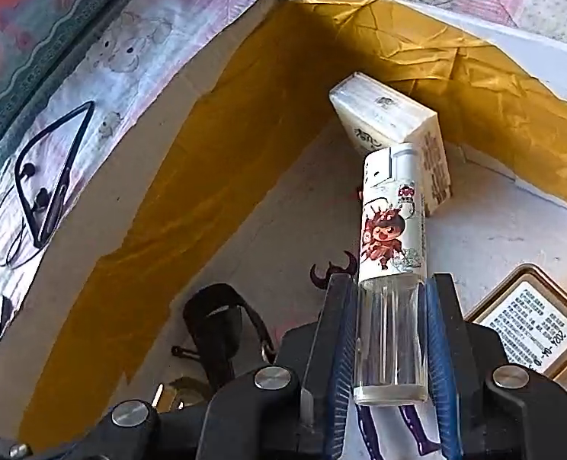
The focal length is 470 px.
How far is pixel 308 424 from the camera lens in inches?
3.06

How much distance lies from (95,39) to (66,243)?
44.0cm

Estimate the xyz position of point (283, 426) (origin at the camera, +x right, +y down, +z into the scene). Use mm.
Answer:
(-1, 34, 78)

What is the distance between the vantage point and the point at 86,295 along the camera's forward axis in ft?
0.774

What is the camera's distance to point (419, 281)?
0.395 feet

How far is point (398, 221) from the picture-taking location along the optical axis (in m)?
0.130

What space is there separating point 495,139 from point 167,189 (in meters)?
0.172

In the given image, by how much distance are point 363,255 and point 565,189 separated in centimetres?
13.8

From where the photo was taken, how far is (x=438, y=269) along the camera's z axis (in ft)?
0.797

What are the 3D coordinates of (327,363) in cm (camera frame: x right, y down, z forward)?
(0.8, 2.6, 8.9)

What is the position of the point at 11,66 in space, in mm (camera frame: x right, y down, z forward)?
(-404, -210, 564)

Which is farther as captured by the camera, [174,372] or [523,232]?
[174,372]

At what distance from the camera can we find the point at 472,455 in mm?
66

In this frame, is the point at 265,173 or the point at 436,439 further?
the point at 265,173

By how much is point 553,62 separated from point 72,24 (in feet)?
2.164

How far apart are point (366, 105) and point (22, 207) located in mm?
397

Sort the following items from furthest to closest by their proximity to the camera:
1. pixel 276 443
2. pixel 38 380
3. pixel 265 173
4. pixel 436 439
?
pixel 265 173
pixel 38 380
pixel 436 439
pixel 276 443

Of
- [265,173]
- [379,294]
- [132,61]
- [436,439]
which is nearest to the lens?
[379,294]

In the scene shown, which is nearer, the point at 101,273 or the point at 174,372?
the point at 101,273

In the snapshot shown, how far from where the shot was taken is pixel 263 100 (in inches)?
10.14

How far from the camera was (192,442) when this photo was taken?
0.252 ft

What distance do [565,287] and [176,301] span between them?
0.219m

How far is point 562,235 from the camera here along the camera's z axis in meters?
0.216
